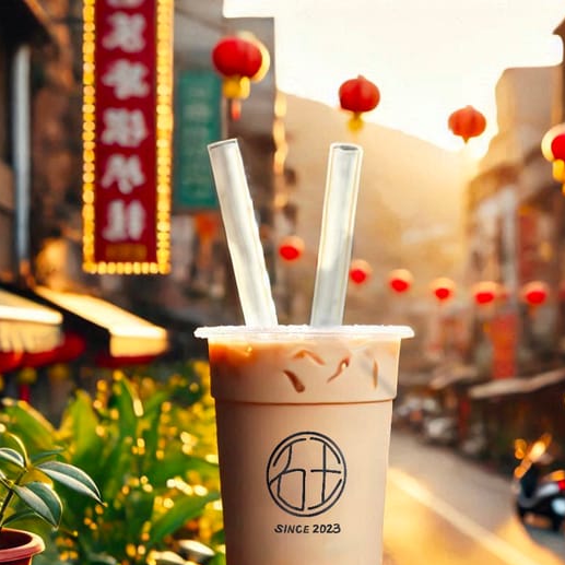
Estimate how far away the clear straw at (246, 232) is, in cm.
162.8
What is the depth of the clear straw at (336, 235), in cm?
161.5
